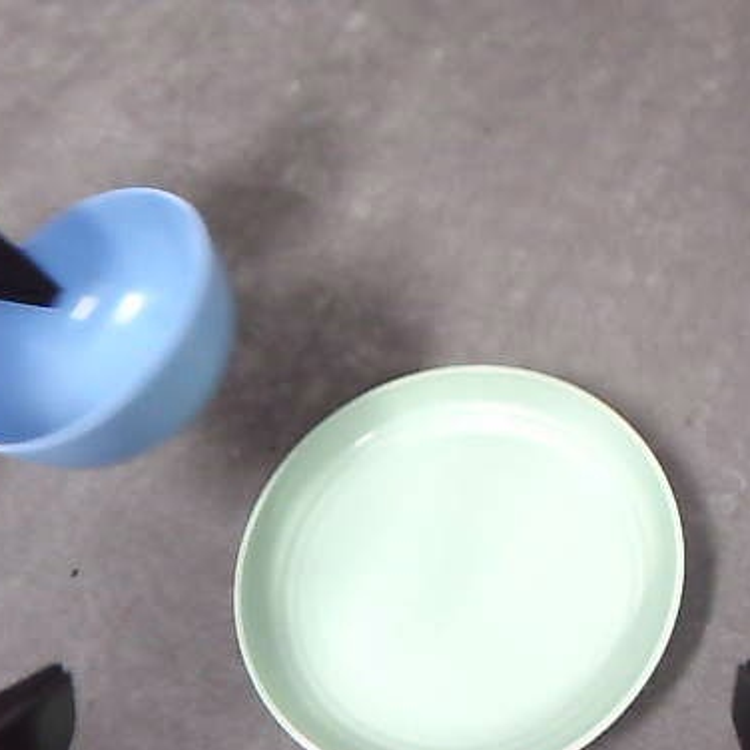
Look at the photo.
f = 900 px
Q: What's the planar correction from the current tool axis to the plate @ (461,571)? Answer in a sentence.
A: The in-plane displacement from the gripper axis to the plate @ (461,571) amounts to 2.7 centimetres right and 11.9 centimetres down.
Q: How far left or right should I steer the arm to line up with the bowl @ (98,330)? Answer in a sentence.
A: The sideways correction needed to align the end effector with the bowl is 14.7 centimetres left.
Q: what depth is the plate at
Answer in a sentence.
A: From the lens, the plate is about 41.4 centimetres away.
